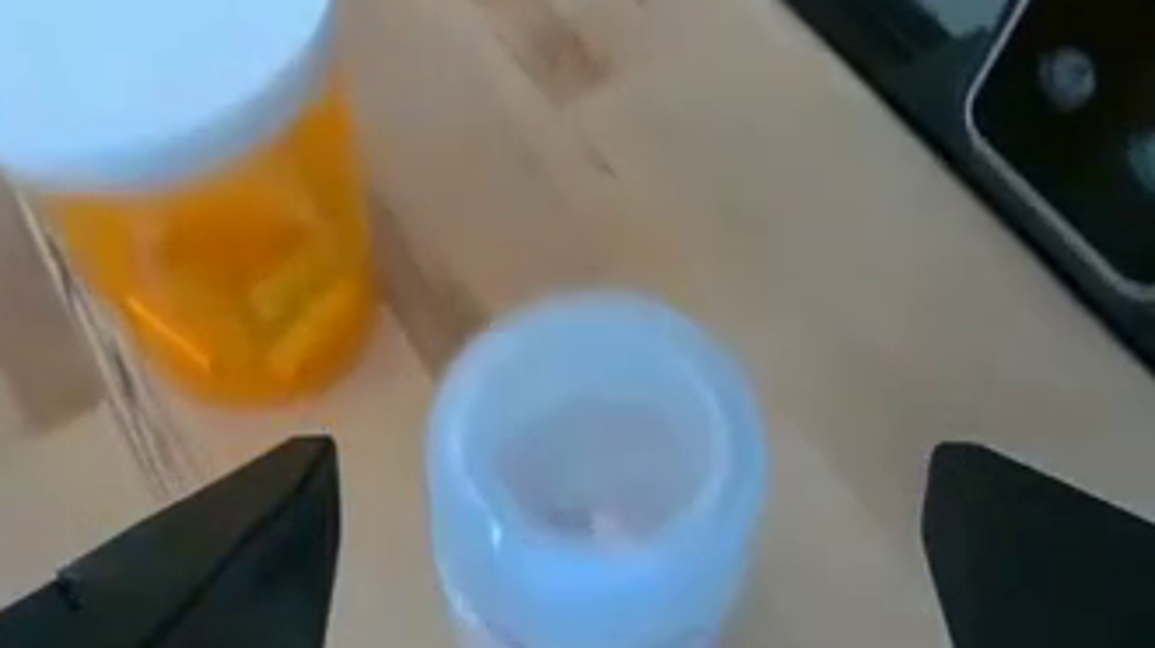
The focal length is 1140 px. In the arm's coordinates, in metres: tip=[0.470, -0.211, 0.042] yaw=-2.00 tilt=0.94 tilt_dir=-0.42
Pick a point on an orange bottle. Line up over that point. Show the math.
Orange bottle: at (166, 120)
Where the gripper would land: (657, 497)
Offset right in the image ≈ -0.050 m
Offset up in the image ≈ 0.037 m
Image right, in the arm's axes = (cos(yaw), sin(yaw)) = (cos(-2.00), sin(-2.00)) = (-0.416, -0.909)
Image up, in the arm's axes = (-sin(yaw), cos(yaw)) = (0.909, -0.416)
Move = offset right × image right + offset up × image up = -0.050 × (-0.416, -0.909) + 0.037 × (0.909, -0.416) = (0.054, 0.030) m
New position = tip + move = (0.470, -0.211) + (0.054, 0.030) = (0.524, -0.181) m
Distance to move = √(0.054² + 0.030²) = 0.062 m
Lined up already (within 0.02 m)? 0.062 ≥ 0.02, so no
